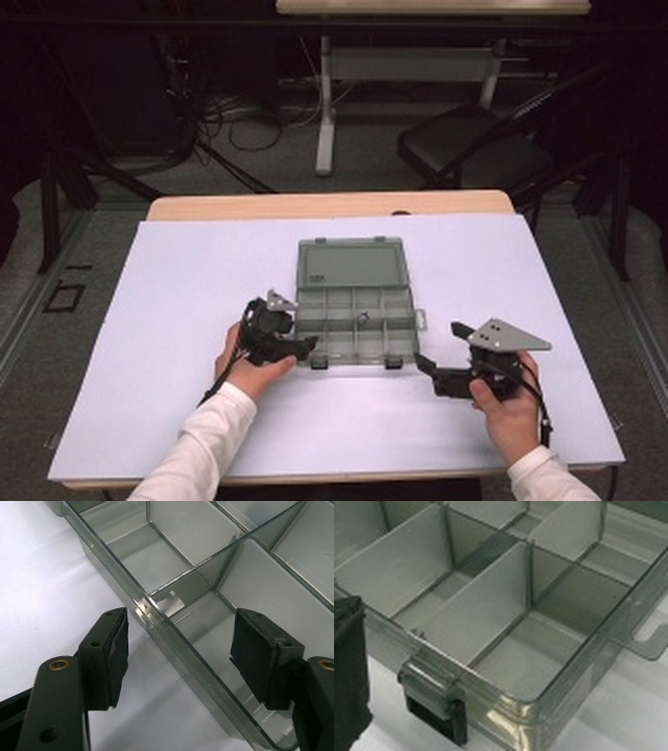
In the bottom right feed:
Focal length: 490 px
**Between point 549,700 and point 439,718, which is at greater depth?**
point 439,718

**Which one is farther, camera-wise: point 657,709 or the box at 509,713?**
point 657,709

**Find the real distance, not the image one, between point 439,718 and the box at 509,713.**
around 3.4 centimeters

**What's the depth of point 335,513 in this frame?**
around 23.5 centimeters

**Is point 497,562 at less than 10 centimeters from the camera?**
nope

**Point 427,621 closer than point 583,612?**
yep

